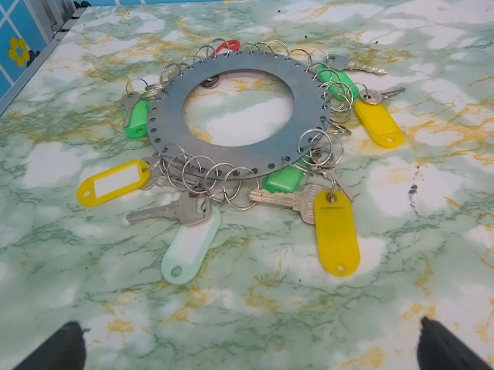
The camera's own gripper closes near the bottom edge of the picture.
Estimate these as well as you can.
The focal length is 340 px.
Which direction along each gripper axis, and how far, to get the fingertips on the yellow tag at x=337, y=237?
5.2 centimetres right, 4.3 centimetres down and 8.7 centimetres forward

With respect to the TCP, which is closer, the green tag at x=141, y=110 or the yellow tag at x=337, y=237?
the yellow tag

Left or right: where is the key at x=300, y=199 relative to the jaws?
right

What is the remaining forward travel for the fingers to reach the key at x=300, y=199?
11.3 centimetres

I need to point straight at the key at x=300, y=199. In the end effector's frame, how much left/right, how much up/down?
3.5 centimetres right and 3.7 centimetres down

